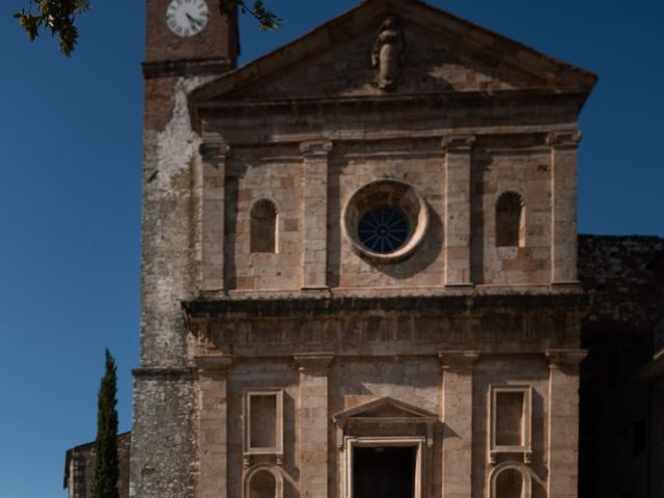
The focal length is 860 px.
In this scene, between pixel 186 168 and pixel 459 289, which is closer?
pixel 459 289

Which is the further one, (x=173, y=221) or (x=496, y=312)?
(x=173, y=221)

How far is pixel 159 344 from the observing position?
21781mm

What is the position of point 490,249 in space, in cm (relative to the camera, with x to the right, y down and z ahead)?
(337, 1, 1839)

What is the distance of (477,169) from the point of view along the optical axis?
18.7 meters

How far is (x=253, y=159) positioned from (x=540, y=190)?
6.27 meters

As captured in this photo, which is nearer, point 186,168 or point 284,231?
point 284,231

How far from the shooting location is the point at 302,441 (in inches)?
704

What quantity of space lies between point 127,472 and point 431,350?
15.2 meters

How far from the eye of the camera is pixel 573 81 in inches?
735

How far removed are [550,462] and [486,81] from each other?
8.20m

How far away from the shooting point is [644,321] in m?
22.6

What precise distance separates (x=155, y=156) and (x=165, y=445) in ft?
24.3

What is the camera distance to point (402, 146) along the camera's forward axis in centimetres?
1891

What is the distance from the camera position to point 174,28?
23.0 metres

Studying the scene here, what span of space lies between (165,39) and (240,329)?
29.5 feet

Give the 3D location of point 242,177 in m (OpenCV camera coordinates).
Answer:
(-1.98, -1.57, 19.08)

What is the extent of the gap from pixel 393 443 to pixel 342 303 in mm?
3067

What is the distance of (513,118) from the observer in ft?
61.5

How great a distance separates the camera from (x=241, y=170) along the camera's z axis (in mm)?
19078

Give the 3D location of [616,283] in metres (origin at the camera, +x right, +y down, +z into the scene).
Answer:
(7.54, 0.92, 22.89)
